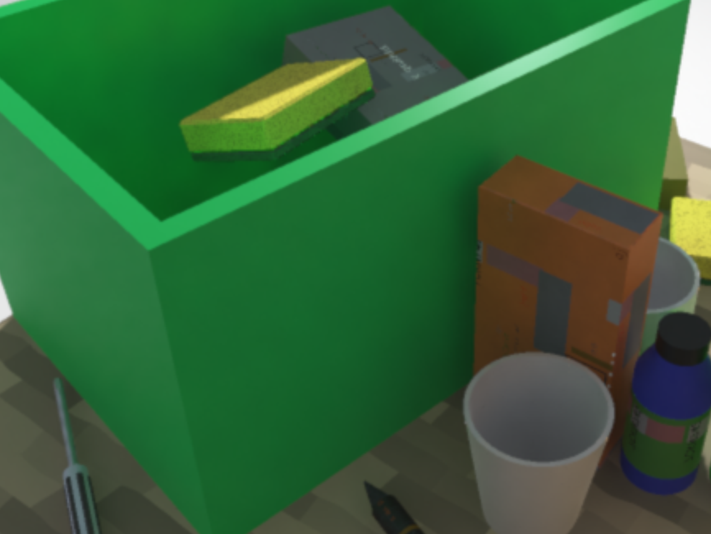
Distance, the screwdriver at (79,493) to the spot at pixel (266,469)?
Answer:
about 11.3 centimeters
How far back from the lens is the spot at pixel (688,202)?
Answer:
about 77.6 centimeters
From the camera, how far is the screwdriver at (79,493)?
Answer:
about 62.2 centimeters
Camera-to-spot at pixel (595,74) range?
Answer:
about 60.2 centimeters
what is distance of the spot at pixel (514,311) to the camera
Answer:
about 59.3 centimeters
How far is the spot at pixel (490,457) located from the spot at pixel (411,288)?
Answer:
about 10.9 centimeters
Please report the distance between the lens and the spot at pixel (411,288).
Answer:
about 59.1 centimeters
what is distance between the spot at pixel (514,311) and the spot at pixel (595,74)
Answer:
about 15.0 centimeters
